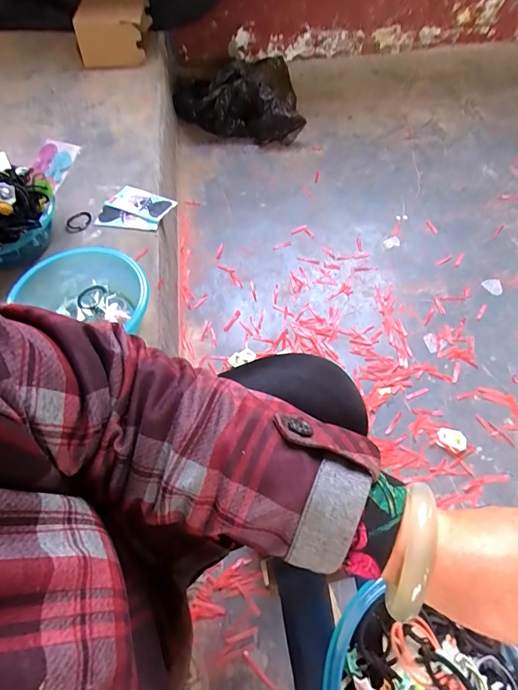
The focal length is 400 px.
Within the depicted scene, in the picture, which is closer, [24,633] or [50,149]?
[24,633]

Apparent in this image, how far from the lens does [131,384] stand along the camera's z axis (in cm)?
25.9

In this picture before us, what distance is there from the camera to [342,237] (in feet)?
3.450

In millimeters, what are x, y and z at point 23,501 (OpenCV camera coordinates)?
(-115, 77, 195)

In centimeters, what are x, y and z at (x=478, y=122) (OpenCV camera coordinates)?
(70.7, -71.8, 128.5)

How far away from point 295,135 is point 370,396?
0.859m

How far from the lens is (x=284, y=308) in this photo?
0.946 m

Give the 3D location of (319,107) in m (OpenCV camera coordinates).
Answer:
(0.208, -0.809, 1.360)

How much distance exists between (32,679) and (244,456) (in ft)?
0.439

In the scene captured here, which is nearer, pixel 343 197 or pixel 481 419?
pixel 481 419

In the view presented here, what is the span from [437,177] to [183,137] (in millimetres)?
798

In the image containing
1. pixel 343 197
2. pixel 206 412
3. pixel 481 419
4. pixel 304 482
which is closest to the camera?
pixel 304 482

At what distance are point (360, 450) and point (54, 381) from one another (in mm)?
181

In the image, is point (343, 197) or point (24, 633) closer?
point (24, 633)

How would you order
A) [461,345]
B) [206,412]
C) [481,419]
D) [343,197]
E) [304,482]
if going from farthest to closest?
[343,197] > [461,345] > [481,419] > [206,412] > [304,482]

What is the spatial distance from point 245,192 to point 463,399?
78.0 centimetres

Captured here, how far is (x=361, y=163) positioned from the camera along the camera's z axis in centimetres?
119.6

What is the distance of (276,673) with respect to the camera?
60.3cm

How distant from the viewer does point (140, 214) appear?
0.850m

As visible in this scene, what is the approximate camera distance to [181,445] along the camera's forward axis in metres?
0.246

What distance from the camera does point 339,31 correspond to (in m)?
1.400

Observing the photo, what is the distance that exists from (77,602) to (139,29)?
138.0cm

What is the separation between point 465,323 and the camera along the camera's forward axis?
0.908 m
